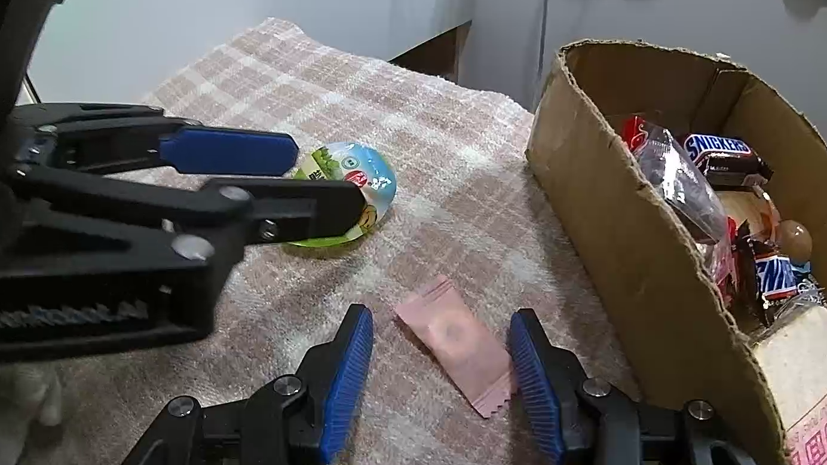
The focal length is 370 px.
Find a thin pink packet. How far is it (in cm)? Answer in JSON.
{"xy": [476, 361], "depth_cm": 11.4}
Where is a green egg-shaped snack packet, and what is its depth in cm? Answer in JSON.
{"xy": [353, 162], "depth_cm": 14.2}
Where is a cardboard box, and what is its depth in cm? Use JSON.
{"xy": [685, 348], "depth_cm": 7.7}
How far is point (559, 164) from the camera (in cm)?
13.5
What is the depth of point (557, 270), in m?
0.139
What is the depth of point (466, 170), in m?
0.168
